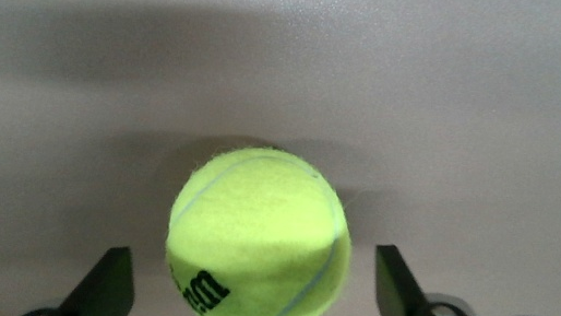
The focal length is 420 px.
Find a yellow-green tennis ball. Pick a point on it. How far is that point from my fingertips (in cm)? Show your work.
Where the fingertips would meet: at (254, 256), depth ≈ 16.4 cm
Yellow-green tennis ball: at (259, 242), depth ≈ 13.3 cm
Ahead = object depth − fingertip depth = 13.3 − 16.4 = -3.1 cm
Right of the fingertips ≈ 0.4 cm
Down from the fingertips ≈ -1.6 cm
Total distance = √(ahead² + right² + down²) = √((-3.1)² + 0.4² + (-1.6)²) = 3.5 cm
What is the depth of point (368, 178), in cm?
19.1
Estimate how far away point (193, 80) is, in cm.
17.3
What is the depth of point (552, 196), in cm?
20.4
